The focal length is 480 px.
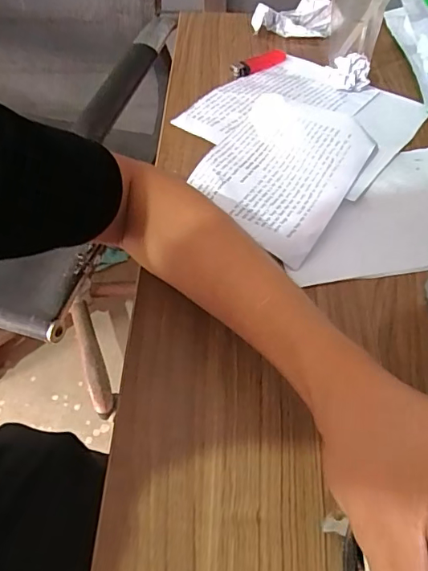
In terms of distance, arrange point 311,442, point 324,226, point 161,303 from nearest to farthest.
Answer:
point 311,442 < point 161,303 < point 324,226

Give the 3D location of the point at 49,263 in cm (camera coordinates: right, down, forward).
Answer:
(-23.0, -3.3, 68.8)

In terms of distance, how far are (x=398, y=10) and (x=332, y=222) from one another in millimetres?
451

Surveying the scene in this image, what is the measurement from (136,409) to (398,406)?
0.623 feet

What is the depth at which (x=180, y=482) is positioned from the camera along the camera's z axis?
30.9cm

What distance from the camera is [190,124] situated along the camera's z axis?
0.513 meters

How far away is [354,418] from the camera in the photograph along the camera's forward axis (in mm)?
204

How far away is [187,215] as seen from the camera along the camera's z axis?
0.325m

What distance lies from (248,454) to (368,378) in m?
0.127

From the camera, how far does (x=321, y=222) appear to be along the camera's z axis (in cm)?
41.3

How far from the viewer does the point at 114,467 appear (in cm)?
31.7

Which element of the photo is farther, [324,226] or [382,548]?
[324,226]

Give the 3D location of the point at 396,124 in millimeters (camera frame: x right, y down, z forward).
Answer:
(204, -181, 508)

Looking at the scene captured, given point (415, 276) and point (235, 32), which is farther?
point (235, 32)

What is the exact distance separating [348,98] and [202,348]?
0.361 meters

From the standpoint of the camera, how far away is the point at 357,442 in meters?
0.199

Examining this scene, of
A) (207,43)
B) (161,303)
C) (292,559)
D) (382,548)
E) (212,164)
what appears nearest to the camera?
(382,548)

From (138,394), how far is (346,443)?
0.176m

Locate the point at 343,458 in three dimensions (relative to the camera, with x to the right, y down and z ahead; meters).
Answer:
(0.055, 0.072, 0.203)

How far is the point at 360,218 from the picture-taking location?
1.387 feet

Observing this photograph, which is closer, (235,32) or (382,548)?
(382,548)

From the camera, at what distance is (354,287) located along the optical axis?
1.280 ft

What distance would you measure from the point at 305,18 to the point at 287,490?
58.6cm
